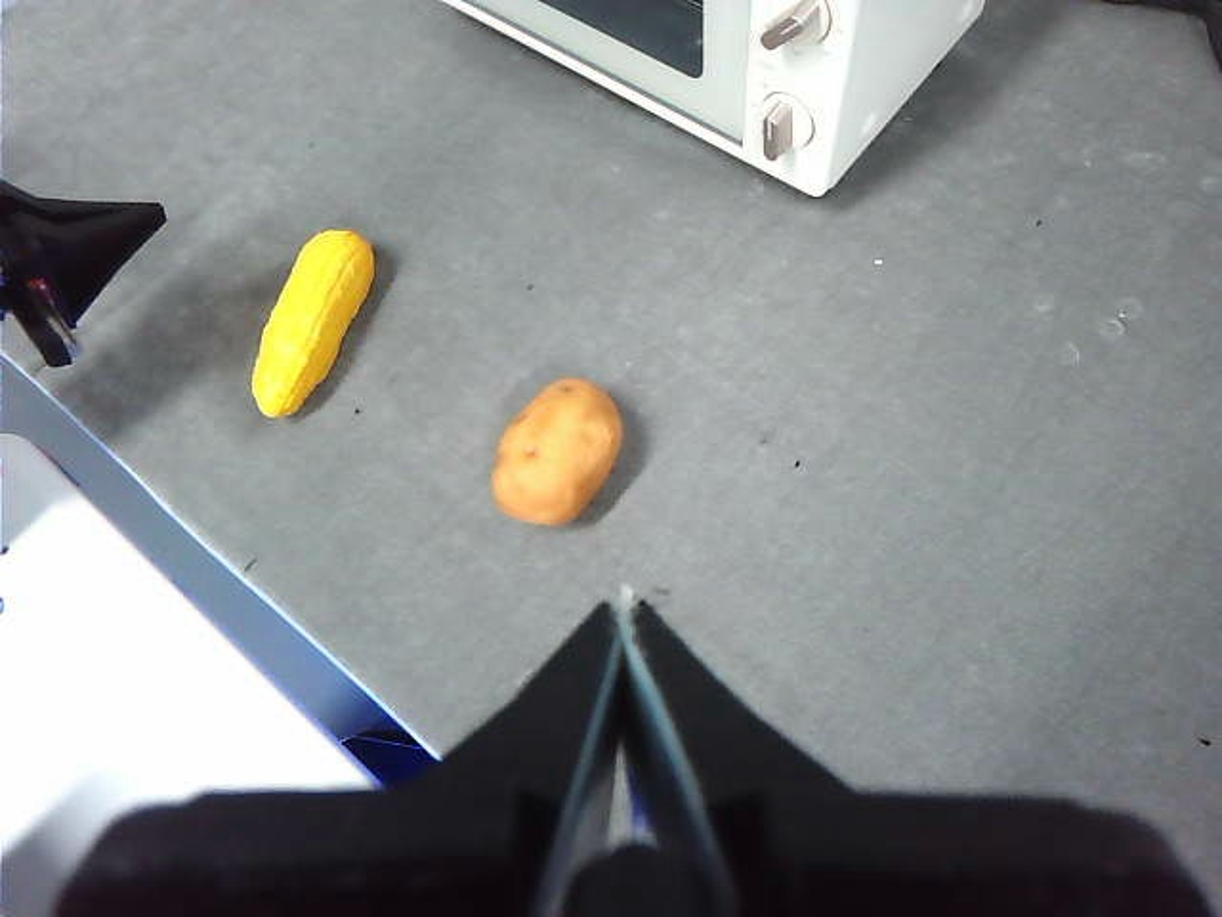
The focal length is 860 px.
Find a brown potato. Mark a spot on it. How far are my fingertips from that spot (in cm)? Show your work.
Where the fingertips would meet: pixel (625, 622), depth ≈ 13.4 cm
Brown potato: pixel (558, 449), depth ≈ 46.4 cm
Ahead = object depth - fingertip depth = 46.4 - 13.4 = 33.0 cm
Right of the fingertips ≈ -3.6 cm
Down from the fingertips ≈ -2.9 cm
Total distance = √(ahead² + right² + down²) = √(33.0² + (-3.6)² + (-2.9)²) = 33.3 cm
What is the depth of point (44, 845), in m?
0.445
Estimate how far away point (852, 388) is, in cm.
52.4
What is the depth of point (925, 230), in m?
0.568
